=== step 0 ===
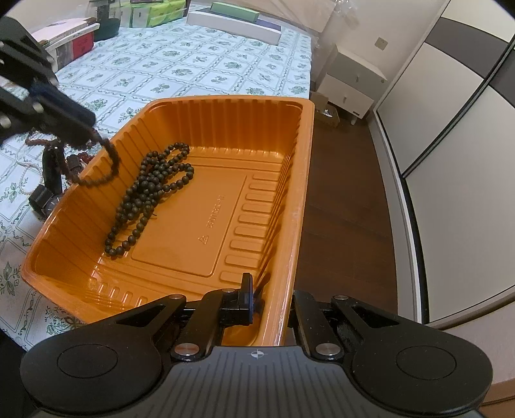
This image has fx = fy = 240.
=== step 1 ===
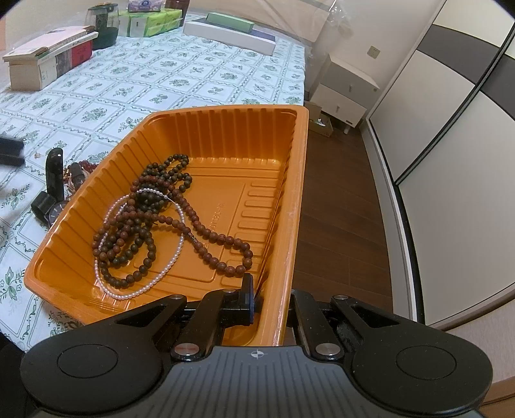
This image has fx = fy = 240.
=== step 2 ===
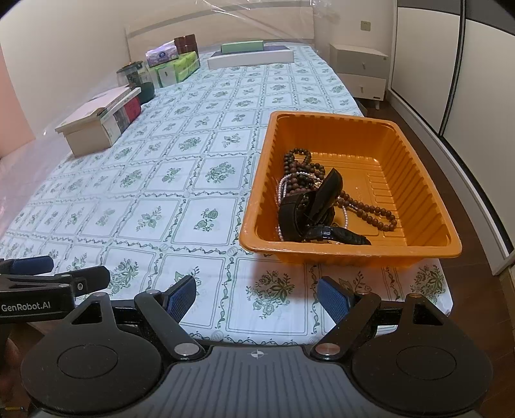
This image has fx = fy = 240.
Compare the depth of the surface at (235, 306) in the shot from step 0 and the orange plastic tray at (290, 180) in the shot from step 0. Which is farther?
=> orange plastic tray at (290, 180) in the shot from step 0
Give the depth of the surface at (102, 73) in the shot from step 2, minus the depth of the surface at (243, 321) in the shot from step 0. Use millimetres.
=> 1192
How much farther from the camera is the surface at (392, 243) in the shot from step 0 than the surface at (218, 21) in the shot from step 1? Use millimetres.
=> 395
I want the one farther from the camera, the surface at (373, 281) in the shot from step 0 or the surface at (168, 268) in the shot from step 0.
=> surface at (373, 281) in the shot from step 0
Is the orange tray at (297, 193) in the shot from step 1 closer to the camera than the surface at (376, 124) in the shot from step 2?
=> Yes
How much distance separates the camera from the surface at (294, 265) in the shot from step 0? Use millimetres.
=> 120
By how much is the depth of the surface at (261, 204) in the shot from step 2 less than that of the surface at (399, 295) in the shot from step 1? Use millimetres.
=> 709
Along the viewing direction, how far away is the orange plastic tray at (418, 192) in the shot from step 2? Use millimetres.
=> 242
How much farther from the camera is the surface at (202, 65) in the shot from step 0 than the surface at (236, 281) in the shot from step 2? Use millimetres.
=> 236
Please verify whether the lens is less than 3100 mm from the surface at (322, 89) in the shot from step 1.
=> Yes
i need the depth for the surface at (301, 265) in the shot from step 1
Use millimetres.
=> 936
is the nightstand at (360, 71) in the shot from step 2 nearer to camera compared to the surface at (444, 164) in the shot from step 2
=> No
